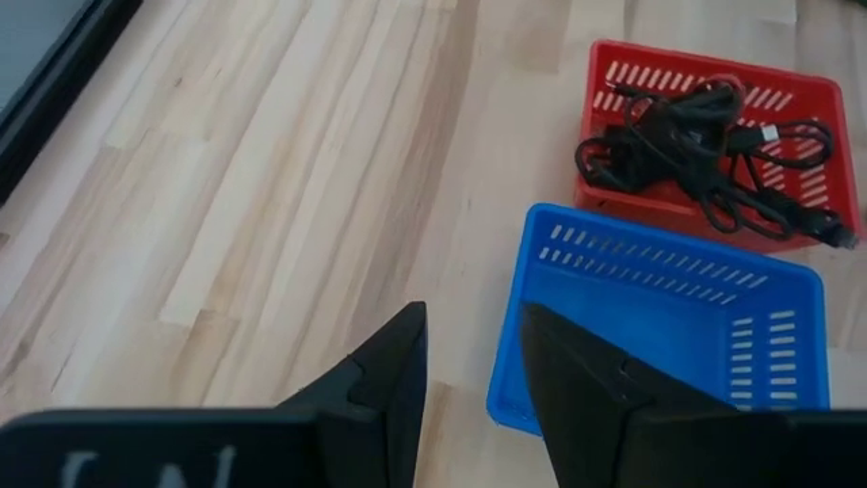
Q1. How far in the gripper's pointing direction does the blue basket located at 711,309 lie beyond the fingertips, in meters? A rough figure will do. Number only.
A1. 0.14

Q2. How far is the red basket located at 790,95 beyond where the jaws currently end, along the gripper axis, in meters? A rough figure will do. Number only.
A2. 0.20

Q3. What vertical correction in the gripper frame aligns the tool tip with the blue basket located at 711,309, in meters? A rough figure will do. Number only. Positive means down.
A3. 0.07

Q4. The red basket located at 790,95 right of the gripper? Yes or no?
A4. Yes

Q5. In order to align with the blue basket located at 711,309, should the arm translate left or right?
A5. right

